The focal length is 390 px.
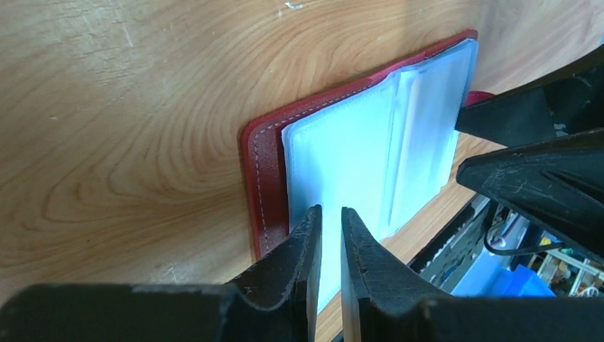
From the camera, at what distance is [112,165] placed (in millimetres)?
94

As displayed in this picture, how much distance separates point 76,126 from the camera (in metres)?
0.085

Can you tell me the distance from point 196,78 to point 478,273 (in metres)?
0.575

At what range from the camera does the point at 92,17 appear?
0.078 m

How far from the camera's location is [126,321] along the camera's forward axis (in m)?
0.033

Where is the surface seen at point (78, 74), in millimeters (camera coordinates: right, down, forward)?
(-44, -19, 81)

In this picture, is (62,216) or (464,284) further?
(464,284)

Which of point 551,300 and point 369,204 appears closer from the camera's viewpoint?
point 551,300

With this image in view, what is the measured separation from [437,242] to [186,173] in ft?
0.963

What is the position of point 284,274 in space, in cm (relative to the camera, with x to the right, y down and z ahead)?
(-0.3, 2.2, 8.4)

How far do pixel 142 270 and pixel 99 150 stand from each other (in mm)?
39

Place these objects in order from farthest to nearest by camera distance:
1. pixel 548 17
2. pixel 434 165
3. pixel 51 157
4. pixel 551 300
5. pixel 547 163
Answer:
pixel 548 17
pixel 434 165
pixel 547 163
pixel 51 157
pixel 551 300

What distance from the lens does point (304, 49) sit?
122 mm

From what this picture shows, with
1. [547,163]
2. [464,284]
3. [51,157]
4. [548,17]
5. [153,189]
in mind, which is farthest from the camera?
[464,284]

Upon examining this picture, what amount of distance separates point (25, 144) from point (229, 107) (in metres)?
0.047

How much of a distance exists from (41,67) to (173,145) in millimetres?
34

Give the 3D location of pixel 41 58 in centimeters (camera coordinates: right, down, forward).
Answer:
(-4.8, -2.1, 7.5)

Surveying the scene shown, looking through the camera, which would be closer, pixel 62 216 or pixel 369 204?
pixel 62 216

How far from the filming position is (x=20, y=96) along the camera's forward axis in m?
0.075

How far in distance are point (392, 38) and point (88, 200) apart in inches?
4.74

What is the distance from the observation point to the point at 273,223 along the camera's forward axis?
139mm

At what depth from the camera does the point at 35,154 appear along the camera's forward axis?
8.1cm

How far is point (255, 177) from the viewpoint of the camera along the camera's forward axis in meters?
0.126
